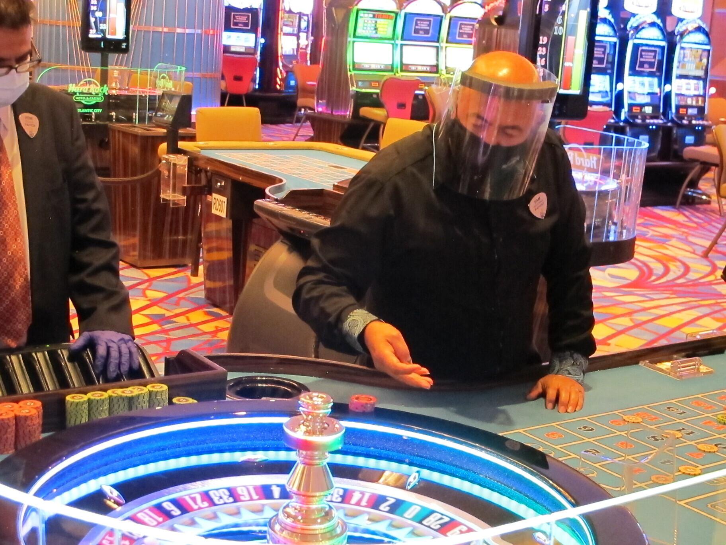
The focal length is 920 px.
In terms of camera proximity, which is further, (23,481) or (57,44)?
(57,44)

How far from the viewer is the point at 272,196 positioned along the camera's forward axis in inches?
141

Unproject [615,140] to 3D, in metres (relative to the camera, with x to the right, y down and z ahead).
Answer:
(1.36, -0.71, 4.93)

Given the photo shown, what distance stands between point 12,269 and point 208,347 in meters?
2.33

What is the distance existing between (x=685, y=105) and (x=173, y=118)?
6.54m

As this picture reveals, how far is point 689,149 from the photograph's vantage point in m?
8.85

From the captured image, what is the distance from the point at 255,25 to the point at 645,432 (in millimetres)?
11822

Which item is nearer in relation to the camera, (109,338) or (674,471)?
(674,471)

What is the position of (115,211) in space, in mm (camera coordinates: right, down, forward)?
(-1467, -362, 5434)

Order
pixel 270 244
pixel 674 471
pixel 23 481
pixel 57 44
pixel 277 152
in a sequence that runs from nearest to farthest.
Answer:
pixel 23 481 → pixel 674 471 → pixel 270 244 → pixel 277 152 → pixel 57 44

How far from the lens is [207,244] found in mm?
4980

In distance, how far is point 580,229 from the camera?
191 cm

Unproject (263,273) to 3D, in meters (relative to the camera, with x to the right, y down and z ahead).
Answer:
(-0.34, 0.00, 3.15)

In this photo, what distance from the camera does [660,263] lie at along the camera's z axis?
635 centimetres

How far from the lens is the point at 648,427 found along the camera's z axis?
146 centimetres

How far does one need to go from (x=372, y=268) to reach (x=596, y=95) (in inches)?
328

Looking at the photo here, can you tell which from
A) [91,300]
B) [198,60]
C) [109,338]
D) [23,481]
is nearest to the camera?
[23,481]

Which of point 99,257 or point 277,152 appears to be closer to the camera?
point 99,257

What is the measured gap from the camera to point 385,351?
1.42m

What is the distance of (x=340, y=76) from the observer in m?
9.86

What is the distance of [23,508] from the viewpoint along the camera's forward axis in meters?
0.75

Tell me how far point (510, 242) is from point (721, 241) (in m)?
6.12

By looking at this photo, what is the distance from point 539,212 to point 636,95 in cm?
837
